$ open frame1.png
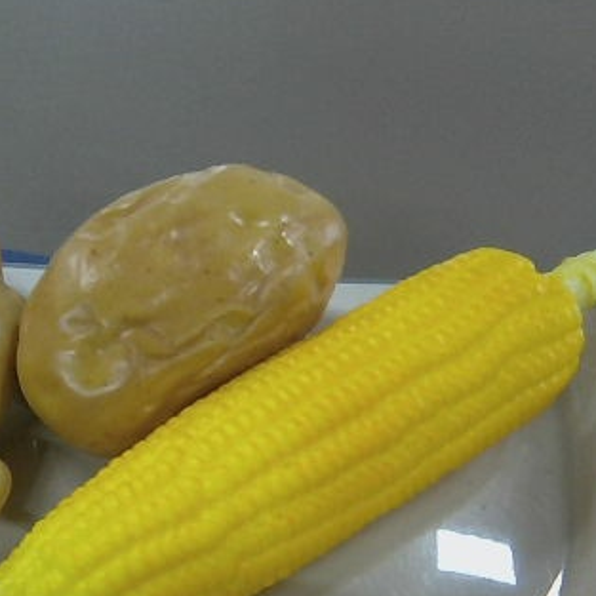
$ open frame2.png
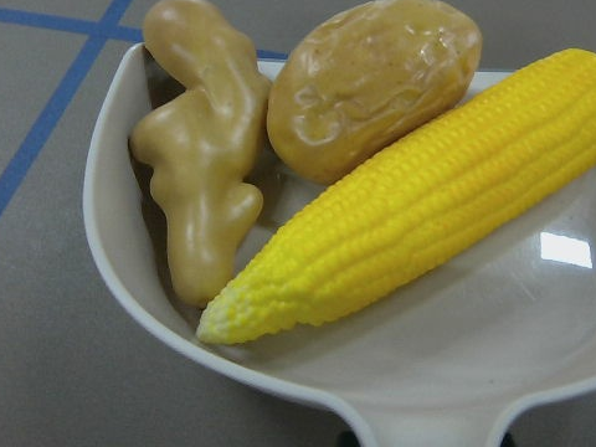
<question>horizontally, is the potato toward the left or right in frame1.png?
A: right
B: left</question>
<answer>B</answer>
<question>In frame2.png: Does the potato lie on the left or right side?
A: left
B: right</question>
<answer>B</answer>
